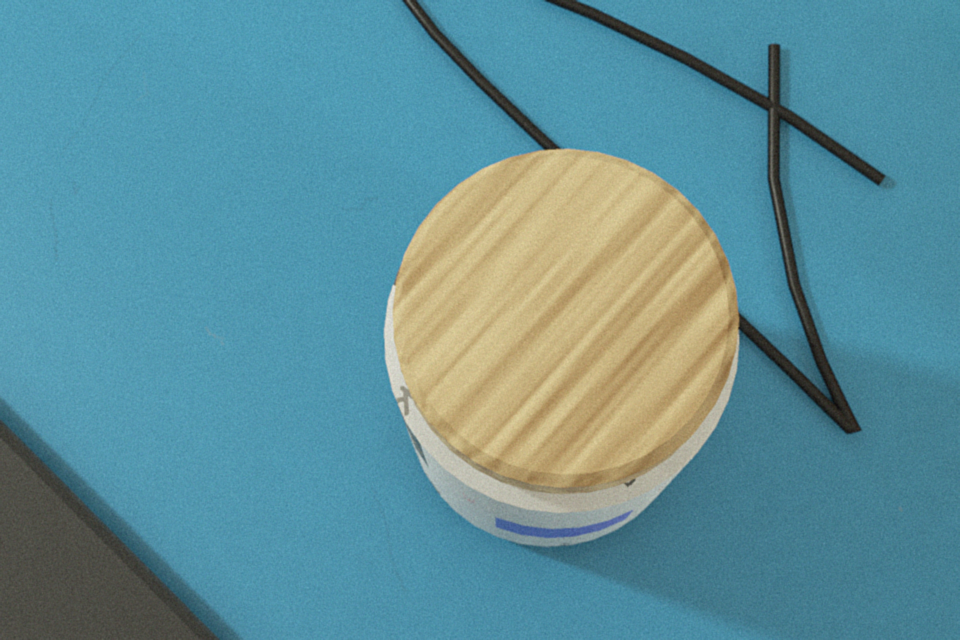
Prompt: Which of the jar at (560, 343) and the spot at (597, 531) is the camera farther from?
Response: The spot at (597, 531)

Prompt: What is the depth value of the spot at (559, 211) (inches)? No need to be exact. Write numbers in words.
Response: Eleven inches

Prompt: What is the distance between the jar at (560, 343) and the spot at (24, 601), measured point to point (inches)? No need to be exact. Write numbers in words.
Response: Six inches

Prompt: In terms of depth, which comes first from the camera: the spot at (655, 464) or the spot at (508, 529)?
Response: The spot at (655, 464)

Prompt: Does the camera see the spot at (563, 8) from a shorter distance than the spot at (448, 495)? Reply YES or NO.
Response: NO

